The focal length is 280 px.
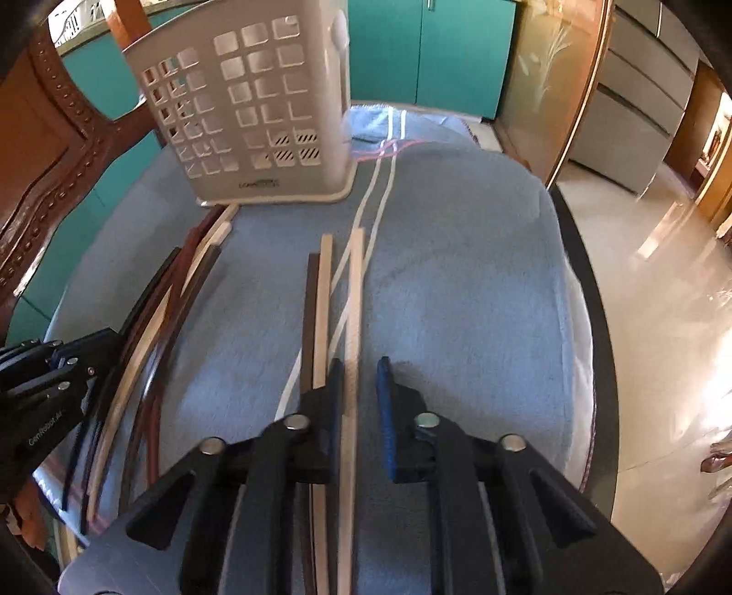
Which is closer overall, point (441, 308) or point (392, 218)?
point (441, 308)

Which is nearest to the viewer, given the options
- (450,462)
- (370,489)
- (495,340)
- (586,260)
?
(450,462)

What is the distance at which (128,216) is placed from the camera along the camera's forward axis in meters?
0.18

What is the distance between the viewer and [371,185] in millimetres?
193

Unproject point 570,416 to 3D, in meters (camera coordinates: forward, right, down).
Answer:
(0.101, 0.102, 0.058)

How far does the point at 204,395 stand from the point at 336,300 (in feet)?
0.28

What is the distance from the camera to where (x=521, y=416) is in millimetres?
106

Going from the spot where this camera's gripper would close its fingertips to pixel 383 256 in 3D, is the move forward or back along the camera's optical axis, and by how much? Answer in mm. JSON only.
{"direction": "forward", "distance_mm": 30}

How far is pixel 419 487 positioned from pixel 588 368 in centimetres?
11.5

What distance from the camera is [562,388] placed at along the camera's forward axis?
10.9cm

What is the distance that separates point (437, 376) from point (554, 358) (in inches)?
2.57

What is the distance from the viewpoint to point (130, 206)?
18.1cm

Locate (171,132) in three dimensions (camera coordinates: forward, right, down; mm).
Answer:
(139, -135, -117)

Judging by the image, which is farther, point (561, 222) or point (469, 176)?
point (561, 222)

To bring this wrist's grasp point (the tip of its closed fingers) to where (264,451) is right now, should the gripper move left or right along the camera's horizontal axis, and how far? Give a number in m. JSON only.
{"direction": "left", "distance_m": 0.028}

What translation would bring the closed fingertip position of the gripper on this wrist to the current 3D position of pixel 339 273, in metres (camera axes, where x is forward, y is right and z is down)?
(0.026, -0.014, -0.050)

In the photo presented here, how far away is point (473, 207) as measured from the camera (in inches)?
6.73

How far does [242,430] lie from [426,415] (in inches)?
3.40

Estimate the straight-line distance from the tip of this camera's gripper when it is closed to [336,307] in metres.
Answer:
0.04

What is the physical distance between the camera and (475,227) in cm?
16.3

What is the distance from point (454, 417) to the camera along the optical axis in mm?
111

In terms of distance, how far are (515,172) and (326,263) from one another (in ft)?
0.53

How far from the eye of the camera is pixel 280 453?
0.07 m

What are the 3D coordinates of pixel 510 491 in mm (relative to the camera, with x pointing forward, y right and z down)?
(51, 37, 49)

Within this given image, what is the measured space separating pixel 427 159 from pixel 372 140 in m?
0.06

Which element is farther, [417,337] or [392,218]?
[392,218]

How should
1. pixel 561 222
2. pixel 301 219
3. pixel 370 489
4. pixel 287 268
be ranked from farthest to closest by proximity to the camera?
1. pixel 561 222
2. pixel 301 219
3. pixel 287 268
4. pixel 370 489
